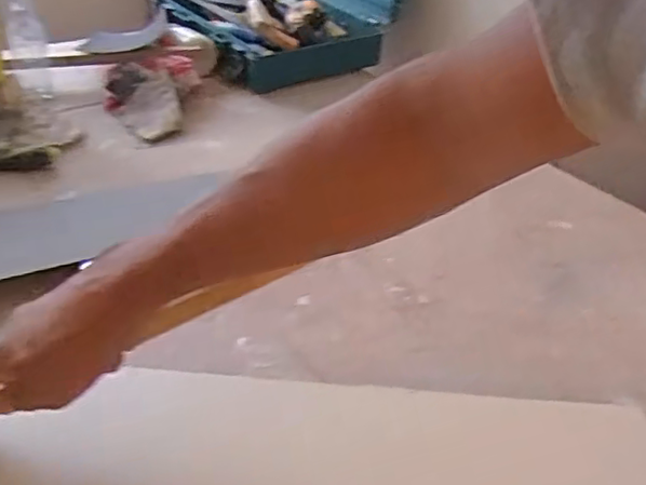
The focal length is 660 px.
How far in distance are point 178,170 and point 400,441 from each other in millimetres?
513

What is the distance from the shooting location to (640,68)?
0.829ft

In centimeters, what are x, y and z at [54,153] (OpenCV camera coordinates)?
(-36.2, -12.4, 90.4)

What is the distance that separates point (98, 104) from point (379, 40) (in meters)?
0.52

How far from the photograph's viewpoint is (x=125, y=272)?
1.422 ft

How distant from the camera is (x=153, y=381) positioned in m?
0.59

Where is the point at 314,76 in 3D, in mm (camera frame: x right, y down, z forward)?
(-14, -300, 1158)

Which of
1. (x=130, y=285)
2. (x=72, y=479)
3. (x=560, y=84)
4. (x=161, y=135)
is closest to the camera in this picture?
(x=560, y=84)

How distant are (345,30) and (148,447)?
850 mm

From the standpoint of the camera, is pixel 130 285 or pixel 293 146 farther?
pixel 130 285

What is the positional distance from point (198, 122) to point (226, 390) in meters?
0.52

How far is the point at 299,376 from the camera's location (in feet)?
2.05

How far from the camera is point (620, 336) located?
705 millimetres

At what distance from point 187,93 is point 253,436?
25.32 inches

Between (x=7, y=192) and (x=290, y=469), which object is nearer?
(x=290, y=469)

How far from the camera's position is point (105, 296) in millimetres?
435

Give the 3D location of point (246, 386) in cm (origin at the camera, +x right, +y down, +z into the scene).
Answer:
(-6.4, 11.8, 60.4)

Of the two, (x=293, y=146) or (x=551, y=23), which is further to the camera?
(x=293, y=146)

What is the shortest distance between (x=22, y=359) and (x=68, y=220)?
15.94 inches

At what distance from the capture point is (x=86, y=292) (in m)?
0.44

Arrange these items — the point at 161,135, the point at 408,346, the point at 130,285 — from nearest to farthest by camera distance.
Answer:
the point at 130,285 < the point at 408,346 < the point at 161,135

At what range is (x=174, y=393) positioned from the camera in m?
0.59

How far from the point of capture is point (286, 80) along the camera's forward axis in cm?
113.9
